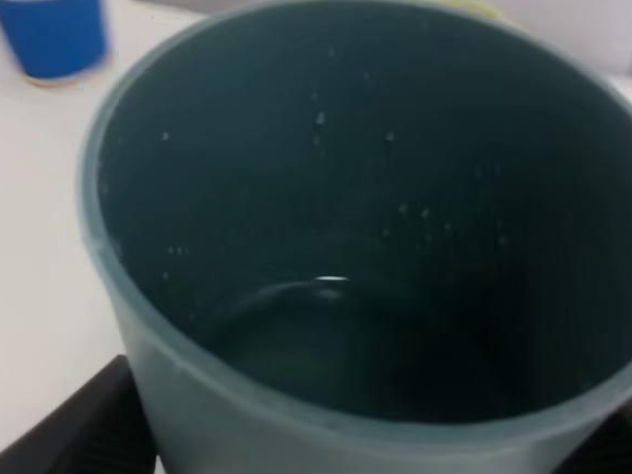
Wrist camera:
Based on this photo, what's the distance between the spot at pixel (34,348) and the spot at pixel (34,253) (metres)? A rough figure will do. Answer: ~0.06 m
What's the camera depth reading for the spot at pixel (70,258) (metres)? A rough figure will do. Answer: ~0.31 m
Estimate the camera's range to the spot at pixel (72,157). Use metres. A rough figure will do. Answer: ~0.37 m
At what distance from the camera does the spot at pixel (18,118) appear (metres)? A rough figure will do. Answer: ~0.40 m
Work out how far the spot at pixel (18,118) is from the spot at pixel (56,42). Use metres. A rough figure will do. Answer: ~0.05 m
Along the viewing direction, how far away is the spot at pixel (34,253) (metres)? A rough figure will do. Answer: ~0.31 m
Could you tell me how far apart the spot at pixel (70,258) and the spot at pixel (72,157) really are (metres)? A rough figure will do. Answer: ~0.08 m
